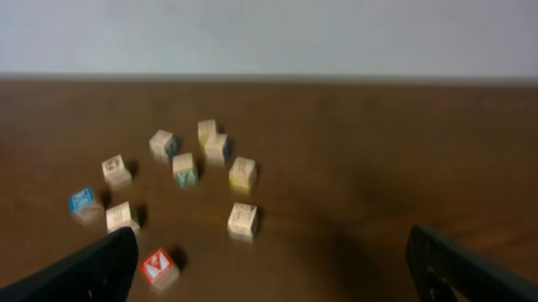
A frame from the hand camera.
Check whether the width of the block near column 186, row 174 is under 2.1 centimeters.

Nope.

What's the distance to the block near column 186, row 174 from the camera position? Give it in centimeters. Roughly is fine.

39 centimeters.

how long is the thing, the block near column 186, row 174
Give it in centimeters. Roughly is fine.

5 centimeters.

